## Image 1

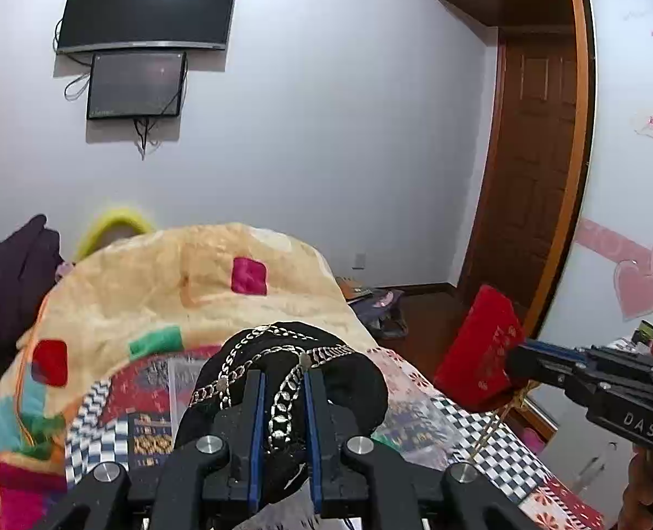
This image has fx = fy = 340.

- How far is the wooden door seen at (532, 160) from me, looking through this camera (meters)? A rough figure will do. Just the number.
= 1.7
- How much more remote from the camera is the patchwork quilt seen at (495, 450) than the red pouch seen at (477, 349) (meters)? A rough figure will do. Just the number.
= 0.2
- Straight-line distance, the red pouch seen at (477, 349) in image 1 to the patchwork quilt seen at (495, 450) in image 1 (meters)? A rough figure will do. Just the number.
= 0.3
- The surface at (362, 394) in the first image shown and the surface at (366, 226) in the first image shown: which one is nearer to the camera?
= surface at (362, 394) in the first image shown
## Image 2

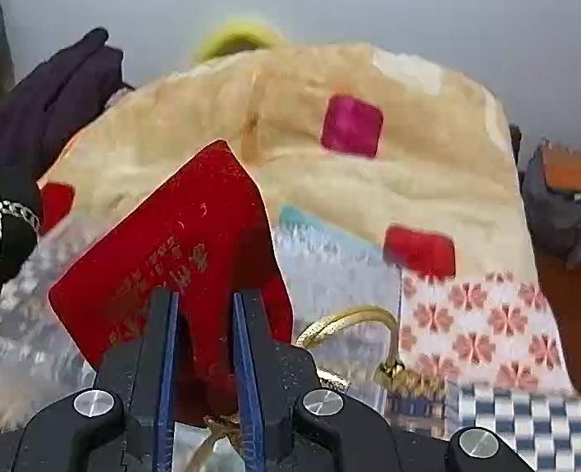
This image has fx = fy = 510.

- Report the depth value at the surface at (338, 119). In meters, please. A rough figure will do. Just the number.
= 0.7
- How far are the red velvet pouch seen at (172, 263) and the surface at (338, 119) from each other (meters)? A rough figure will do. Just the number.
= 0.6
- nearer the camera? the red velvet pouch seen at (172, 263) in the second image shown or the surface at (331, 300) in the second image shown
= red velvet pouch seen at (172, 263) in the second image shown
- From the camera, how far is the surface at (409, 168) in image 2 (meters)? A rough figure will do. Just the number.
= 0.7
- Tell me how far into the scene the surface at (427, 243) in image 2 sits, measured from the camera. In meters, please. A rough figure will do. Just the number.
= 0.6
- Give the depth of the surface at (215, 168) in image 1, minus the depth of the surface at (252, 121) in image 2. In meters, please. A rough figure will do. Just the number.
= 0.7
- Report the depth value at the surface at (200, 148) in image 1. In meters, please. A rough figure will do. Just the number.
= 1.3
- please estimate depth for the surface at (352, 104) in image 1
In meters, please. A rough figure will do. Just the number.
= 1.6
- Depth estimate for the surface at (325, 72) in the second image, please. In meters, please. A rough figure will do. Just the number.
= 0.8
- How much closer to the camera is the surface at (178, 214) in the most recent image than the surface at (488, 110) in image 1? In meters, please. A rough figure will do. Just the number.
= 1.9
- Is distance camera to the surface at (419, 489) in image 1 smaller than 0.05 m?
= no
